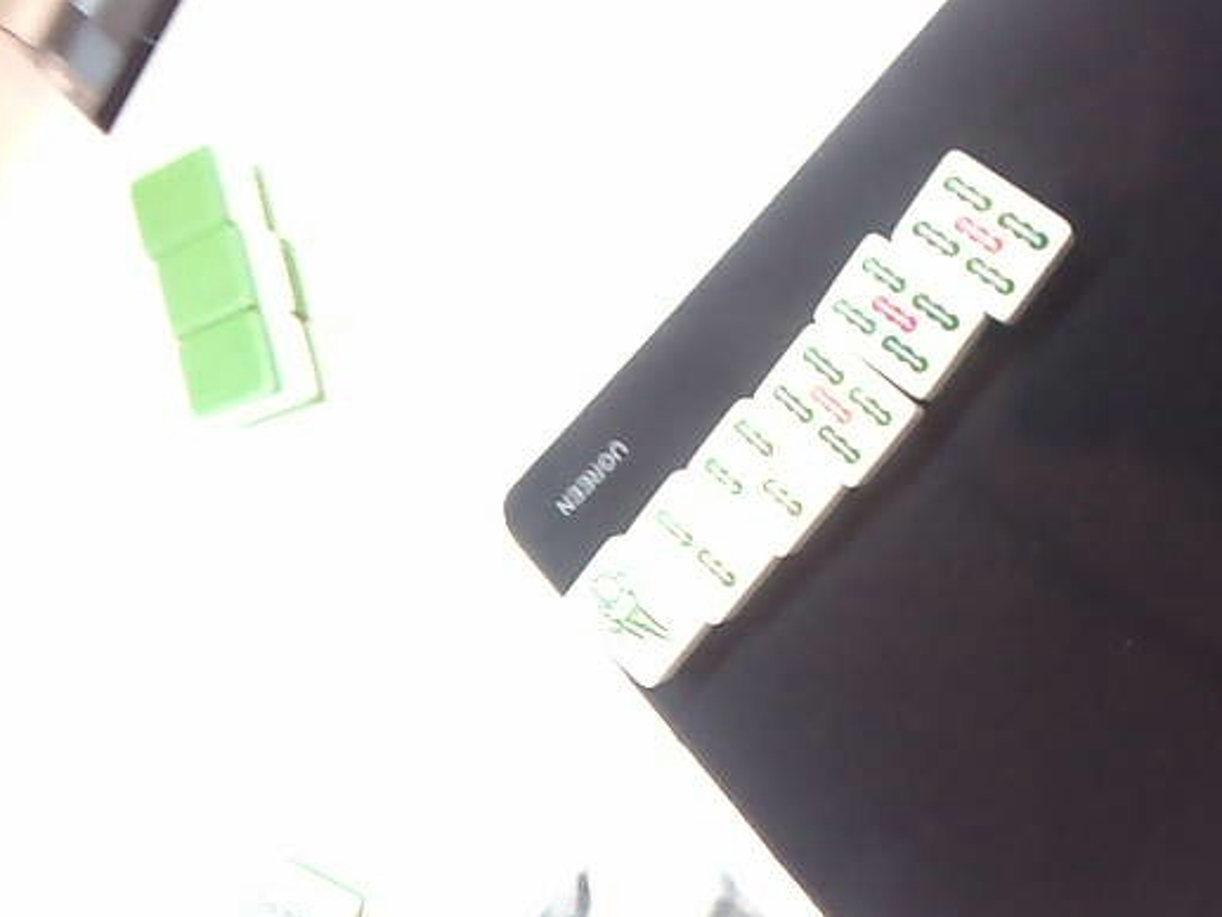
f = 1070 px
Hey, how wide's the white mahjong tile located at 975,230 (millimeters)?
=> About 47 millimetres.
